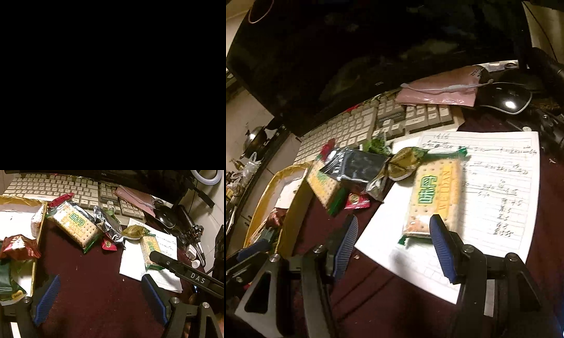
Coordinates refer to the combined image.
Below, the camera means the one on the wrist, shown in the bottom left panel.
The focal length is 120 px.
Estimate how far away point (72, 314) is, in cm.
14.9
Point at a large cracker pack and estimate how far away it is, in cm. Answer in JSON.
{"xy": [75, 225], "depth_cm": 21.6}
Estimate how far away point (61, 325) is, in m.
0.134
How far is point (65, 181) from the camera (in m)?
0.305
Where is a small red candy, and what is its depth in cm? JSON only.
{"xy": [108, 245], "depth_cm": 23.5}
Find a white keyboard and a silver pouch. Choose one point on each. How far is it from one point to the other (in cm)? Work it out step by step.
White keyboard: at (62, 188), depth: about 29.4 cm
Silver pouch: at (107, 225), depth: about 22.3 cm
Gap across the image: about 16.7 cm
Depth gap = 29.4 - 22.3 = 7.1 cm
Straight-line distance = sqrt(gap across the image^2 + depth gap^2) = sqrt(16.7^2 + 7.1^2) = 18.1 cm
